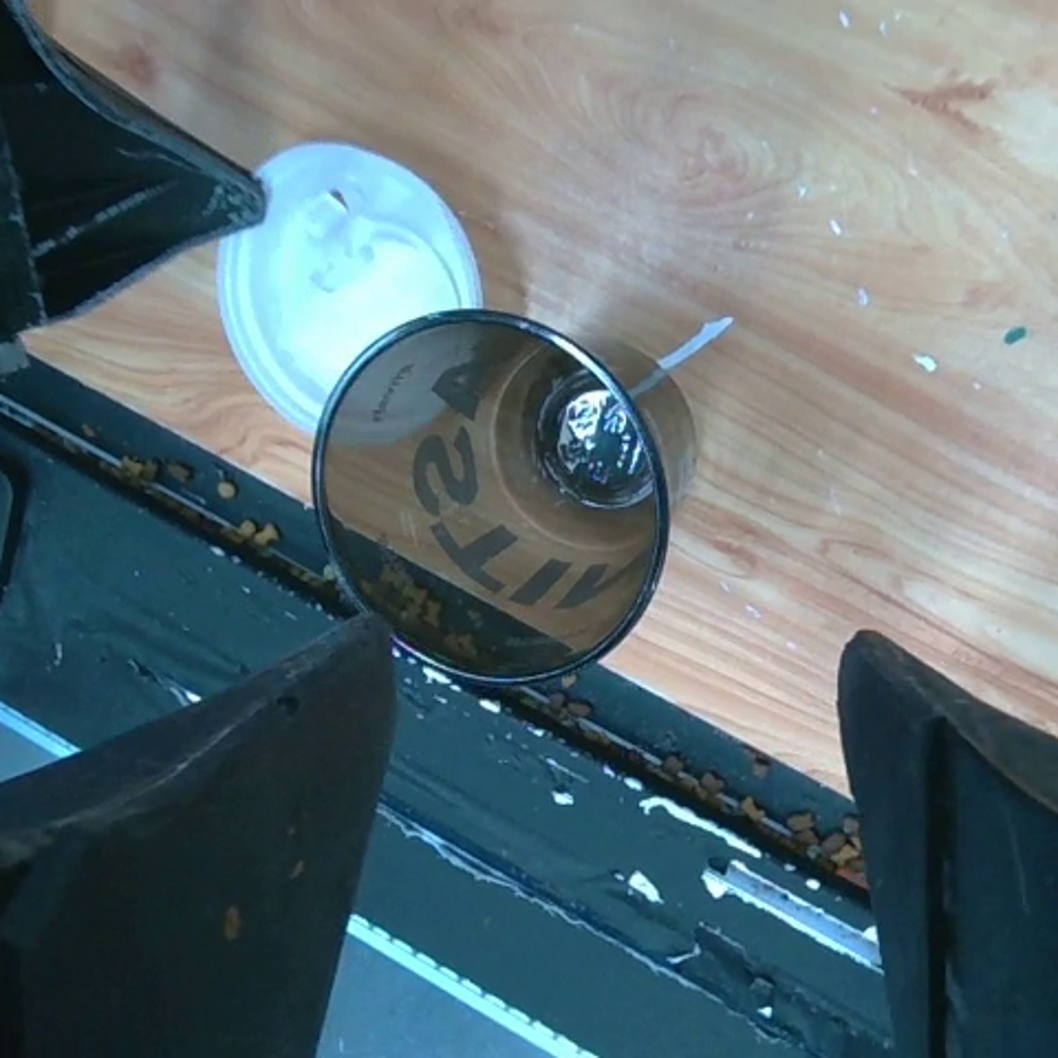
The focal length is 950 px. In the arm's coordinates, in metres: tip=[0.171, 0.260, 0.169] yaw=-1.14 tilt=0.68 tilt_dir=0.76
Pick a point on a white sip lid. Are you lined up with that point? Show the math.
White sip lid: at (353, 263)
Spot straight below the gripper: (761, 467)
Offset right in the picture ≈ -0.135 m
Offset up in the picture ≈ 0.063 m
Picture right, in the arm's axes = (cos(yaw), sin(yaw)) = (cos(-1.14), sin(-1.14)) = (0.418, -0.909)
Picture up, in the arm's axes = (-sin(yaw), cos(yaw)) = (0.909, 0.418)
Move = offset right × picture right + offset up × picture up = -0.135 × (0.418, -0.909) + 0.063 × (0.909, 0.418) = (0.001, 0.149) m
Goal = tip + move = (0.171, 0.260) + (0.001, 0.149) = (0.172, 0.409) m
Distance to move = √(0.001² + 0.149²) = 0.149 m
Lined up (within 0.02 m)? 0.149 ≥ 0.02, so no
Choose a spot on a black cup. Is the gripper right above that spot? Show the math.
Black cup: at (501, 472)
Spot straight below the gripper: (761, 467)
Offset right in the picture ≈ -0.071 m
Offset up in the picture ≈ 0.002 m
Picture right, in the arm's axes = (cos(yaw), sin(yaw)) = (cos(-1.14), sin(-1.14)) = (0.418, -0.909)
Picture up, in the arm's axes = (-sin(yaw), cos(yaw)) = (0.909, 0.418)
Move = offset right × picture right + offset up × picture up = -0.071 × (0.418, -0.909) + 0.002 × (0.909, 0.418) = (-0.028, 0.065) m
Goal = tip + move = (0.171, 0.260) + (-0.028, 0.065) = (0.143, 0.325) m
Distance to move = √((-0.028)² + 0.065²) = 0.071 m
Lined up (within 0.02 m)? 0.071 ≥ 0.02, so no
